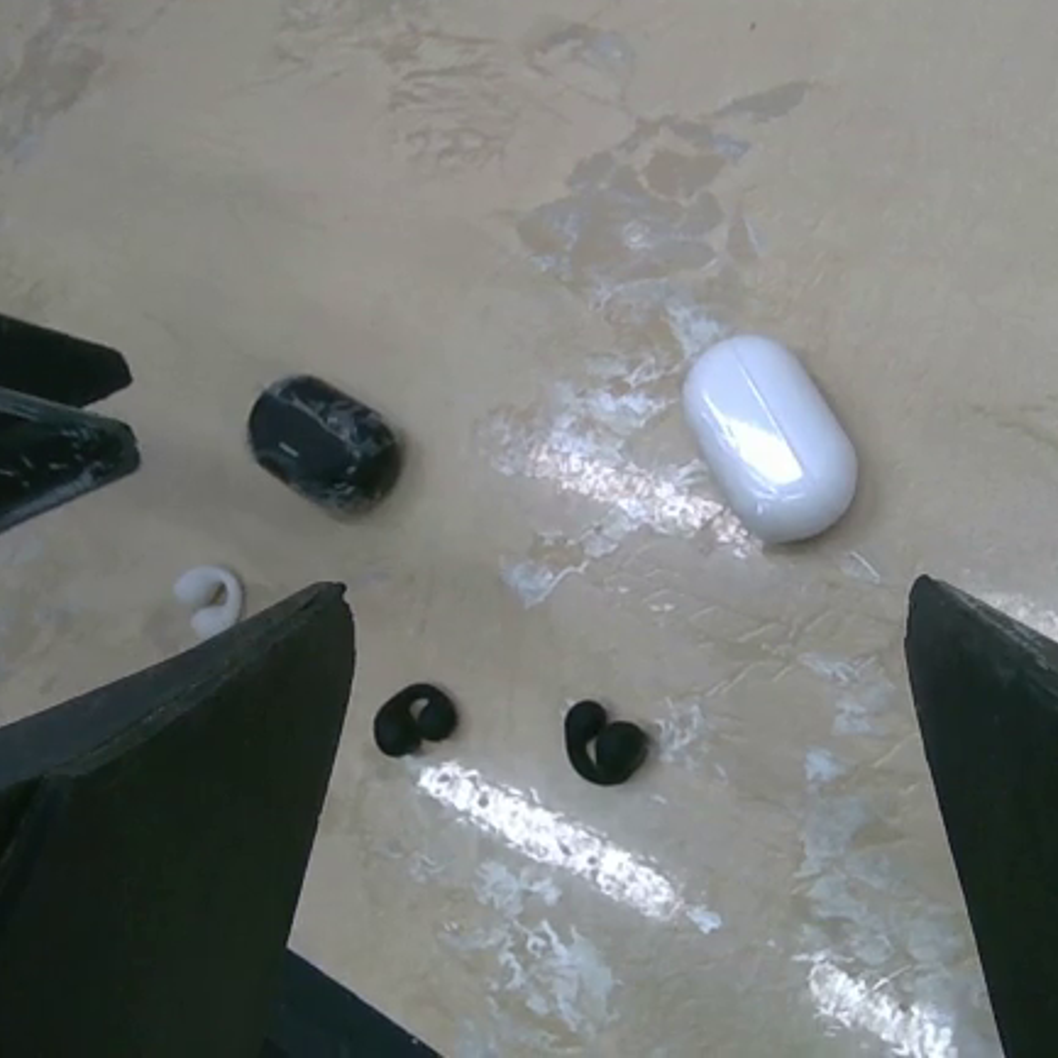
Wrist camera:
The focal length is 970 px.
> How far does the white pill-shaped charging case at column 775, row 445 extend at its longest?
6.5 centimetres
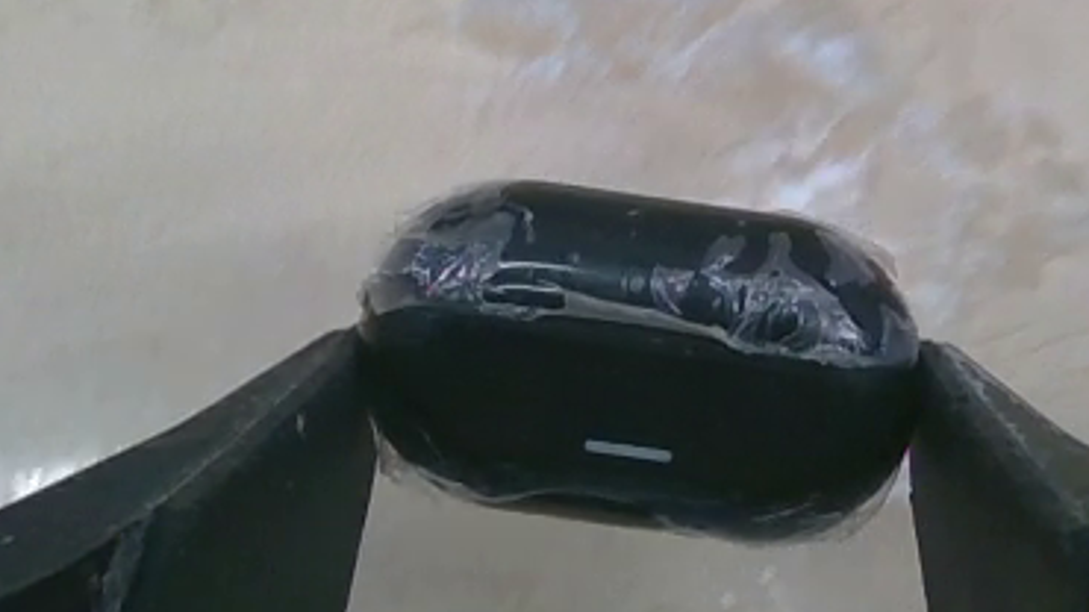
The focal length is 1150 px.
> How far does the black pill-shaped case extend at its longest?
6.3 centimetres
